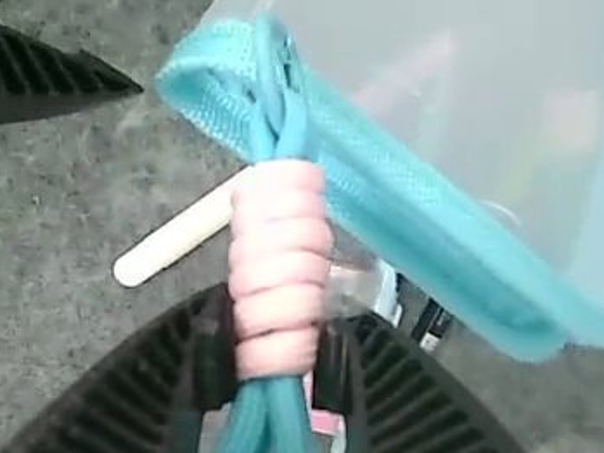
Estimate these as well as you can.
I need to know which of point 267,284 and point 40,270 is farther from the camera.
point 40,270
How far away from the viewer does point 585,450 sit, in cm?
30.7
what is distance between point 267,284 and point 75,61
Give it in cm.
5.6
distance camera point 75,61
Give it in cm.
14.3
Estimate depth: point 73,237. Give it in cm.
27.3
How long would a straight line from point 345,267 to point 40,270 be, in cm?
10.6
